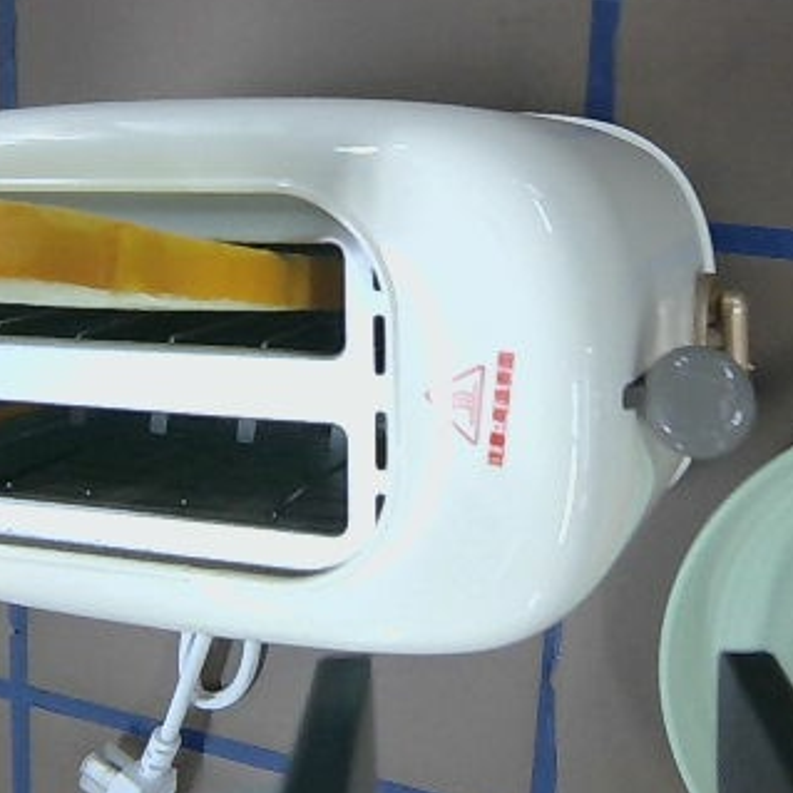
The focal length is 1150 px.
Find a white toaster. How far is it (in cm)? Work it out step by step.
Position in the image: (416, 468)
Edges: (261, 100), (261, 640)
Span in pixels = 640 - 100 = 540 px
Physical span: about 12.7 cm
Depth = focal length * physical span / span in pixels = 1150 * 12.7 / 540 = 27.0 cm
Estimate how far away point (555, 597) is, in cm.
25.2
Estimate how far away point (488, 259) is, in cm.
24.2
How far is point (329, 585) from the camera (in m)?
0.264
